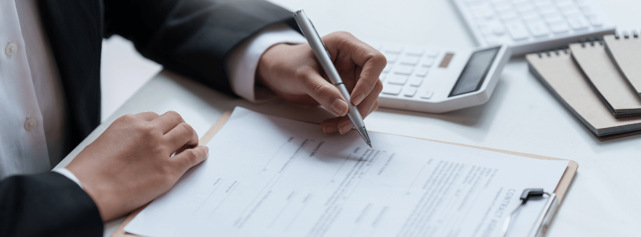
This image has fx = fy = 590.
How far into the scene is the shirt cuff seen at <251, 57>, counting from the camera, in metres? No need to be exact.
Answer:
0.55
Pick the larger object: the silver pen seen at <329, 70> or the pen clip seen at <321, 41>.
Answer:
silver pen
